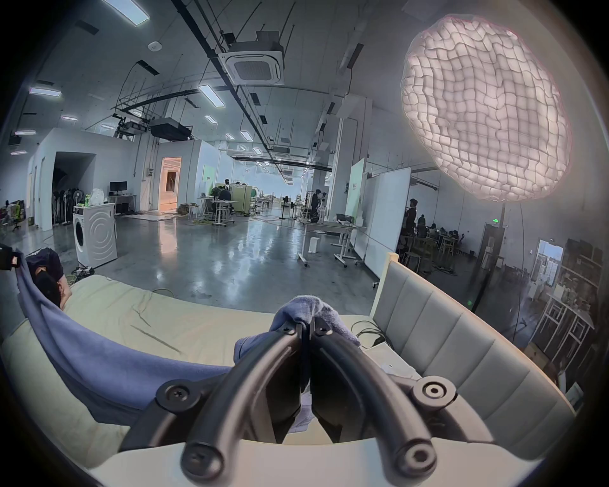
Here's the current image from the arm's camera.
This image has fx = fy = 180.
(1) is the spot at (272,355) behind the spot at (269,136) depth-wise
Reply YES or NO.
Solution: NO
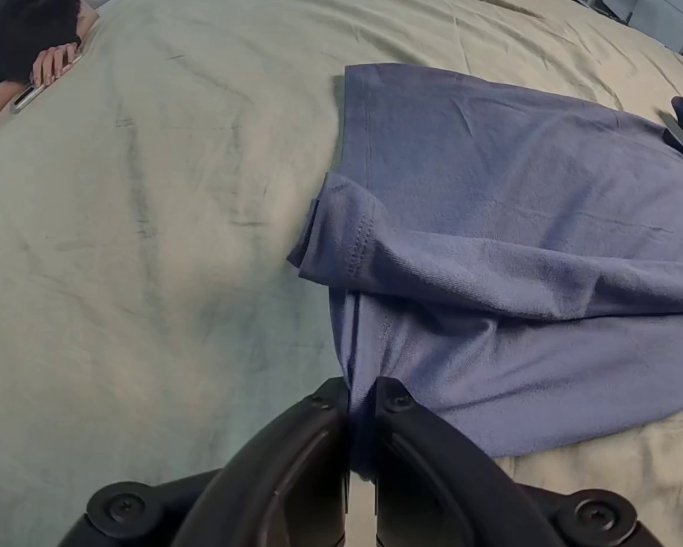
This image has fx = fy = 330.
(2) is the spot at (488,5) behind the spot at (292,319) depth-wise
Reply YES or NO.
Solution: YES
